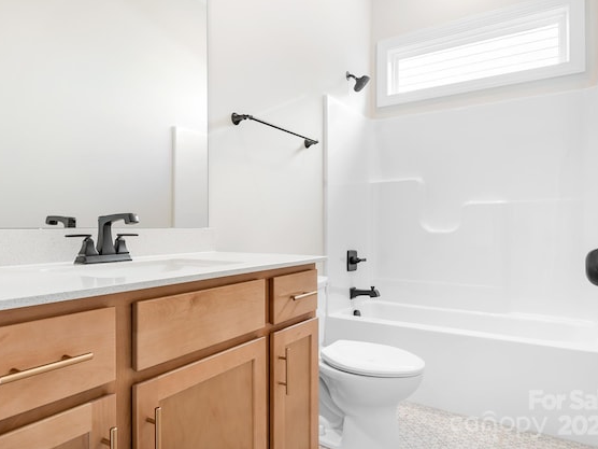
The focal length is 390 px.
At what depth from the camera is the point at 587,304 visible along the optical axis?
249cm

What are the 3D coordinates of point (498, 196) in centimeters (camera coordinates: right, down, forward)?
(143, -20, 280)

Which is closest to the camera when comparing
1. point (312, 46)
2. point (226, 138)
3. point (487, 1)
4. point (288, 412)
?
point (288, 412)

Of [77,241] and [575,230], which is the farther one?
[575,230]

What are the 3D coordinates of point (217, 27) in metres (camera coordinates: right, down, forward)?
(-0.36, -0.88, 1.73)

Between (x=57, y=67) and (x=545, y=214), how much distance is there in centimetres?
285

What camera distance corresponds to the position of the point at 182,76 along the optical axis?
158 centimetres

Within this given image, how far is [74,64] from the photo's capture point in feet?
4.08

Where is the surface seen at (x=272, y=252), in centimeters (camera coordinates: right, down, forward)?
(-14, 15, 208)

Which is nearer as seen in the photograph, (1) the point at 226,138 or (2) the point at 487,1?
(1) the point at 226,138

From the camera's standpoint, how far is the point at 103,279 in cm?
81

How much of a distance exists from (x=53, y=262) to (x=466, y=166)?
2708 mm

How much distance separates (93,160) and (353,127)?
2077 millimetres

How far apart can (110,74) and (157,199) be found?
462mm

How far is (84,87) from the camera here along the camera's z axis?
1.27 m

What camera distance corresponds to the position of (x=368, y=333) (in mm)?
2433

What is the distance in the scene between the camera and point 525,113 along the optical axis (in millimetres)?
2732

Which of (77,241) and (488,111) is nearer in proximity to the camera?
(77,241)

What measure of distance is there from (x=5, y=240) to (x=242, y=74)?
1239 millimetres

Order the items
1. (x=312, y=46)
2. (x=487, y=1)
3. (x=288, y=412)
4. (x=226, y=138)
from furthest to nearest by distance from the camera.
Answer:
(x=487, y=1) > (x=312, y=46) > (x=226, y=138) > (x=288, y=412)

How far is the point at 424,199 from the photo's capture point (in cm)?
307

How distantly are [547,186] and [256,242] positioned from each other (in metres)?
2.06

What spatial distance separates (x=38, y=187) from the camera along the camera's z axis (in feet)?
3.81
